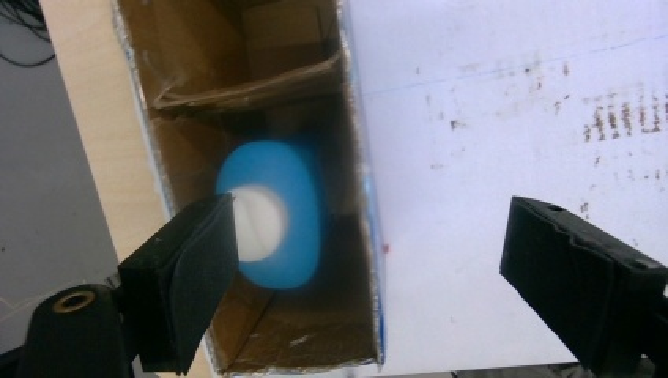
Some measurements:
What's the camera's distance to the spot at pixel 377,96?
A) 312 mm
B) 460 mm
C) 212 mm
A)

What's the additional depth of the spot at pixel 10,254 compared with the spot at pixel 437,243?
A) 1729 mm
B) 828 mm
C) 1197 mm
D) 2499 mm
B)

How much extra distance from the camera does the spot at pixel 593,22 have compared with the spot at pixel 281,210?
A) 433 mm
B) 241 mm
C) 134 mm
C)

Do you think the spot at pixel 604,37 or the spot at pixel 122,159 is closer to the camera?
A) the spot at pixel 122,159
B) the spot at pixel 604,37
B)

Now find how far the spot at pixel 377,96 is from the spot at pixel 604,37.
A) 194 mm
B) 95 mm
A)

